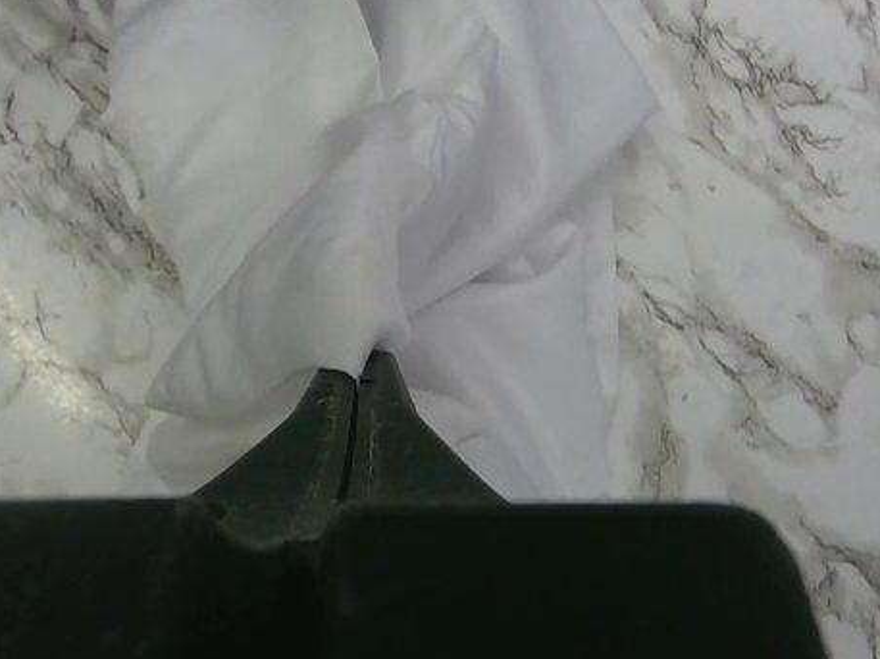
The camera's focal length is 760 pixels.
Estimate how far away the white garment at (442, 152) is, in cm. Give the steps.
Real size: about 25.8 cm
Edge pixels: (128, 147), (613, 155)
Size in the image = sqrt((613 - 128)^2 + (155 - 147)^2) = 485 px
Depth = focal length * real size / size in the image = 760 * 25.8 / 485 = 40.4 cm
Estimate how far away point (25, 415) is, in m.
0.398
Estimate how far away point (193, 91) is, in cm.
40.1
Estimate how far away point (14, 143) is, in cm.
41.5
